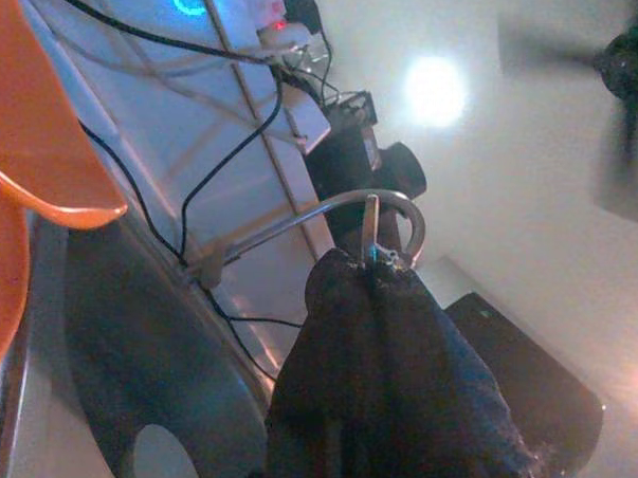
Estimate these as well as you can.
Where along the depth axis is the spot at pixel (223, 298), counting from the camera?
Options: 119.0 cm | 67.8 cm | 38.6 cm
67.8 cm

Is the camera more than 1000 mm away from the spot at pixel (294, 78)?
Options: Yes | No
No

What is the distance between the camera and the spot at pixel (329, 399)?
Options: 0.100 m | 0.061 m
0.061 m

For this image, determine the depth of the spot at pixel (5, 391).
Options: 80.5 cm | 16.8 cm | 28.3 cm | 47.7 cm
16.8 cm

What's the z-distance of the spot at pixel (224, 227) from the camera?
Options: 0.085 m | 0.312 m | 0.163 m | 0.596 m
0.596 m

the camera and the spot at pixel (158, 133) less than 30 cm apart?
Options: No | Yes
No

